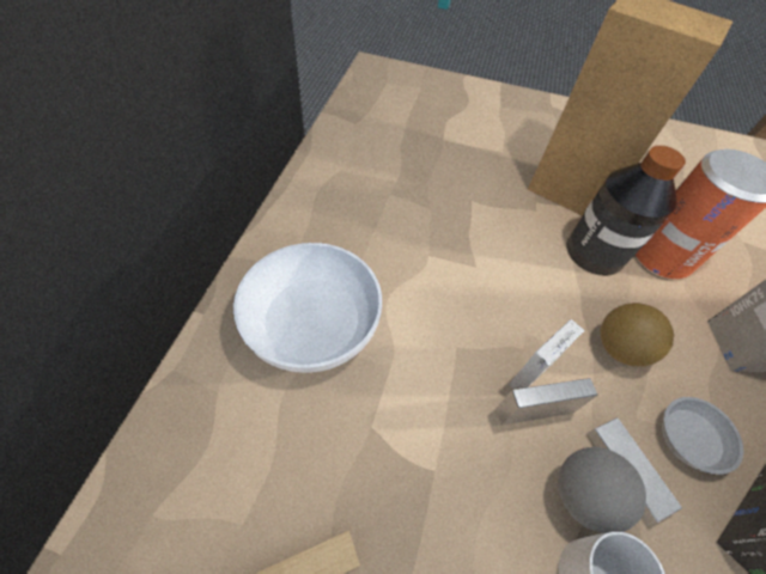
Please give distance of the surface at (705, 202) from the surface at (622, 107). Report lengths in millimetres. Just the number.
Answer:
113
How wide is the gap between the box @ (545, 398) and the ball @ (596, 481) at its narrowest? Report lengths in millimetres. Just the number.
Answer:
33
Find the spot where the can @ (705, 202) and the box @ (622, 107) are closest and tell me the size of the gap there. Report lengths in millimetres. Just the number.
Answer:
42
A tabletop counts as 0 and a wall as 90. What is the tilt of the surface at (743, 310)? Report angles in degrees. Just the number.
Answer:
90
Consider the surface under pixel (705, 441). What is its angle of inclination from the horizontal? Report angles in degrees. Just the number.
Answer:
0
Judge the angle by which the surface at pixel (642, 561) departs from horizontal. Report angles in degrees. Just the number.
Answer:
89
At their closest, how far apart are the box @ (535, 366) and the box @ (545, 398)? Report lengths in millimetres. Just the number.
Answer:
8
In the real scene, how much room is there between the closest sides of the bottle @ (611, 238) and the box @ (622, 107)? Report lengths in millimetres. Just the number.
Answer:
12
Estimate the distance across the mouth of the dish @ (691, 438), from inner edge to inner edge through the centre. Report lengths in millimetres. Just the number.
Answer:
56
